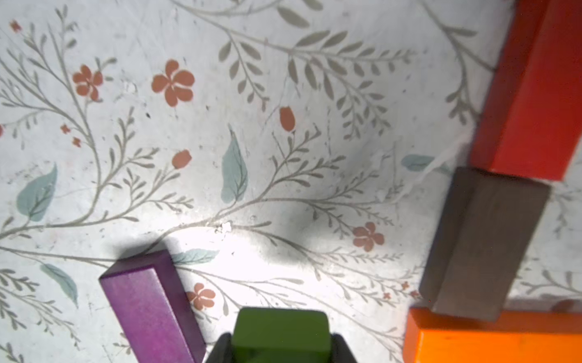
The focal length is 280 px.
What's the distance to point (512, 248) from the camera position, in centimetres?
Around 11.4 centimetres

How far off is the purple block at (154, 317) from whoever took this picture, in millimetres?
Around 125 millimetres

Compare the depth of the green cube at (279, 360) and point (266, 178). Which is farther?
Point (266, 178)

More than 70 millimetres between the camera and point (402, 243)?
Yes

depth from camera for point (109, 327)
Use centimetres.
Around 14.4 centimetres

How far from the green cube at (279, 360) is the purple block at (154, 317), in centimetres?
Around 7.7 centimetres

